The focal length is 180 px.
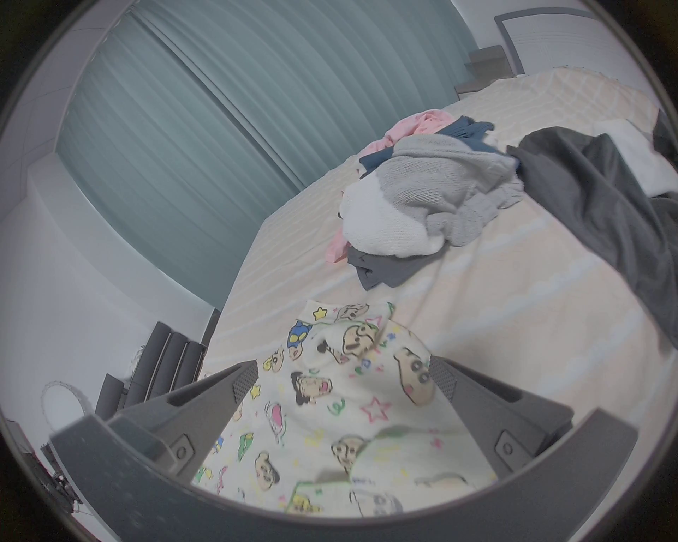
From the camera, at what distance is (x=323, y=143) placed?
1.028 metres

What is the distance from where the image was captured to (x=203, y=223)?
128.8cm

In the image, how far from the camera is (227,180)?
1.107 m

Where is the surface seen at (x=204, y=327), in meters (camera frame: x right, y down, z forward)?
(-1.450, 0.604, 1.658)

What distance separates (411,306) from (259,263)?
22.59 inches

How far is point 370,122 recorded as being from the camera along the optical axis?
0.965 meters

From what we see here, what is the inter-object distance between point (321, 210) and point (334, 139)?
2.618 feet

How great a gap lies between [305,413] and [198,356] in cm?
195.2

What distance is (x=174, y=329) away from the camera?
135.0 centimetres

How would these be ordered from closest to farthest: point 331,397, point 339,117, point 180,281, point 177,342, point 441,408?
point 441,408, point 331,397, point 339,117, point 177,342, point 180,281

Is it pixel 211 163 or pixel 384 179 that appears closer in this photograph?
pixel 384 179

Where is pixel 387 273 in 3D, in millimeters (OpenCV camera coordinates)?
(62, 2, 227)

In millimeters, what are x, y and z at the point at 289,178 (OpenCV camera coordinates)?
(-335, -639, 1146)

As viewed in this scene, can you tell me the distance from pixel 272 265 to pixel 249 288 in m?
0.108

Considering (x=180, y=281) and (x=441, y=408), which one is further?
(x=180, y=281)

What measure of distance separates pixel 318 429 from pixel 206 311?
2221 millimetres

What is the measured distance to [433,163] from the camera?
19.4 cm

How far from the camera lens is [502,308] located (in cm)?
13.4

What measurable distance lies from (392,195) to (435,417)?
0.214 meters

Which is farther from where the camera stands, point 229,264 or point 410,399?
point 229,264

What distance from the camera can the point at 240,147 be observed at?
0.976m

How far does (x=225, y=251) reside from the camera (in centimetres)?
150.6

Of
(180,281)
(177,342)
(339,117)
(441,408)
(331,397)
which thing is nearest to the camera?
(441,408)
